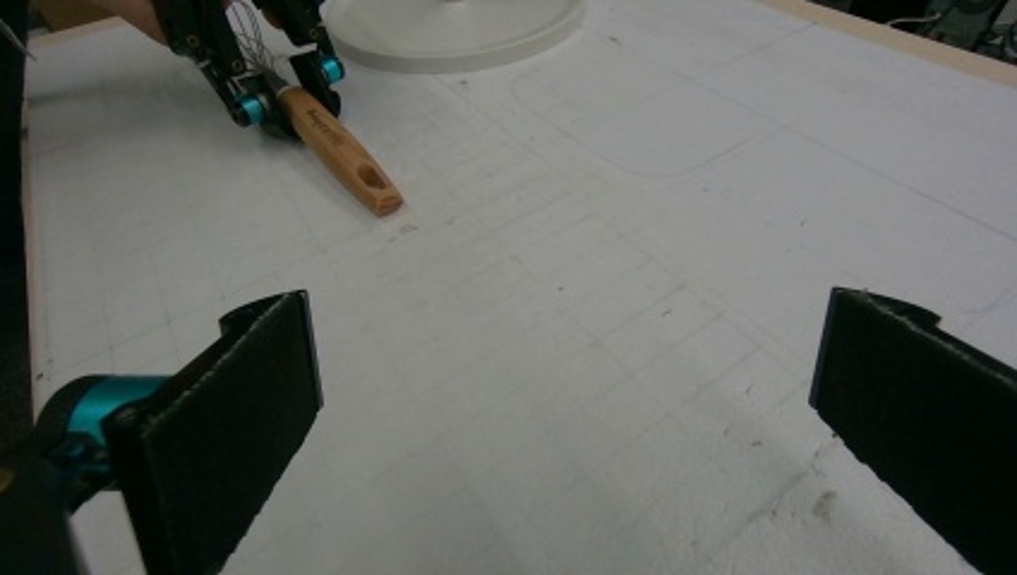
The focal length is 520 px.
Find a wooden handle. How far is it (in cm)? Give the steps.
Position in the image: (351, 164)
Opposite edges: (324, 163), (352, 137)
Size in pixels = sqrt((352 - 324)**2 + (163 - 137)**2) = 38 px
Physical size ~ 2.1 cm
Distance from the camera = focal length * physical size / size in pixels = 520 * 2.1 / 38 = 28.7 cm
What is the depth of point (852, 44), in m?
0.351
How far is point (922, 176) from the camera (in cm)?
25.6
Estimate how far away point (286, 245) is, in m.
0.255
